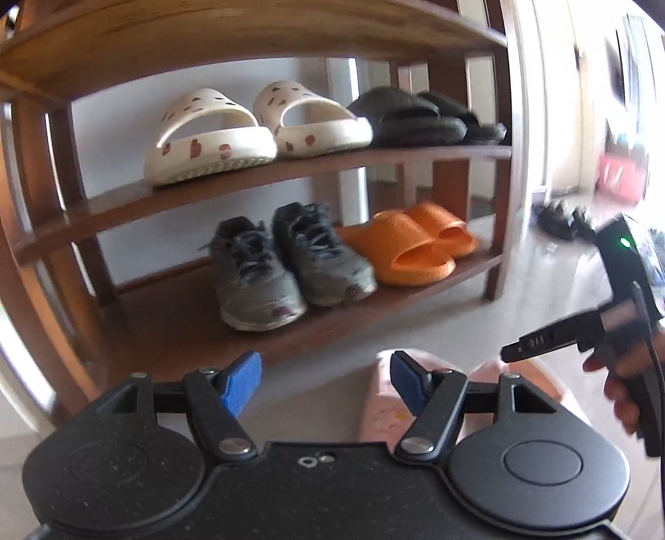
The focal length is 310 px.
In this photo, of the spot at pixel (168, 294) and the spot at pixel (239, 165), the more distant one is the spot at pixel (168, 294).
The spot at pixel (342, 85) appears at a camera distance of 0.55 m.
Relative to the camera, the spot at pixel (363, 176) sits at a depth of 0.66 m.
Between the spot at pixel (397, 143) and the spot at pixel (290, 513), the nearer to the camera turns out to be the spot at pixel (290, 513).
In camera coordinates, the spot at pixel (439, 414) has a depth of 0.07 m.
